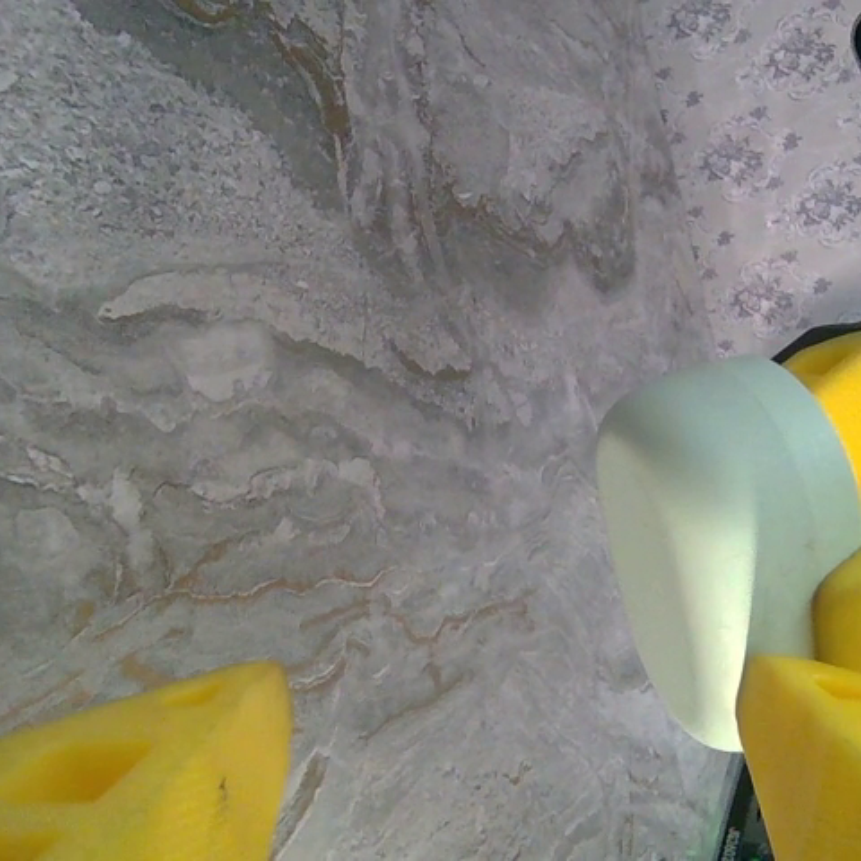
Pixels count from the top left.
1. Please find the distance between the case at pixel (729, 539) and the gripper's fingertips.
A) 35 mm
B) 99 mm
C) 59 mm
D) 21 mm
A
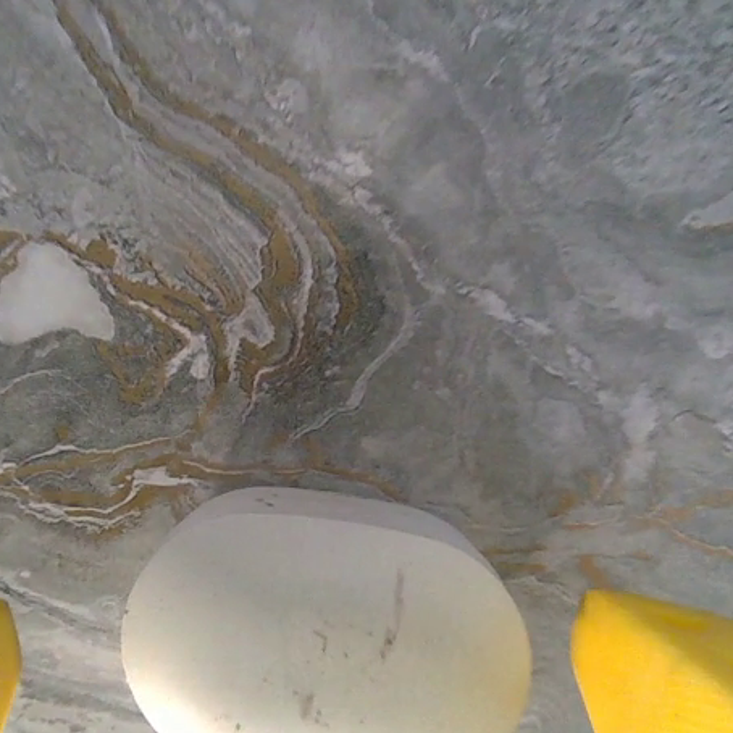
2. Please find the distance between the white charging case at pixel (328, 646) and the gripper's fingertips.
7 mm
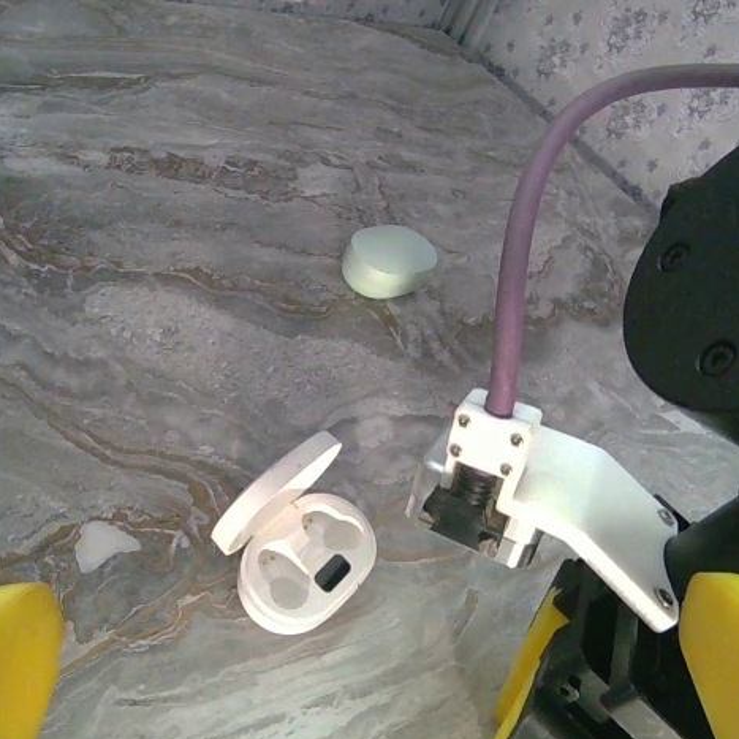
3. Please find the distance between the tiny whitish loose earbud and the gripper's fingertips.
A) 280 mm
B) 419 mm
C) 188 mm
A
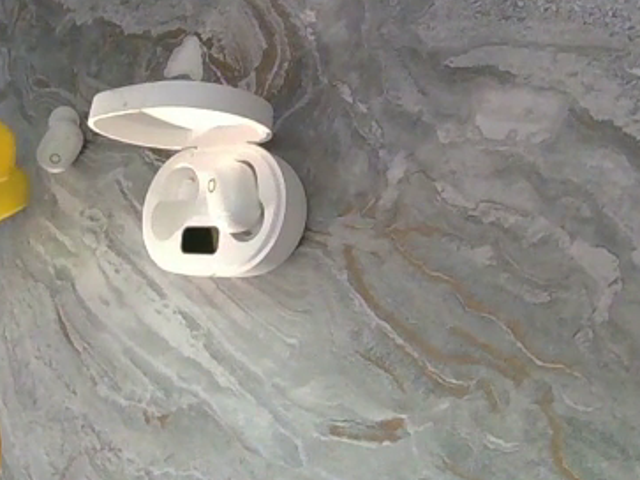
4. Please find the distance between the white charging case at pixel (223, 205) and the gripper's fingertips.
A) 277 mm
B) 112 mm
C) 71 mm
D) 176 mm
B
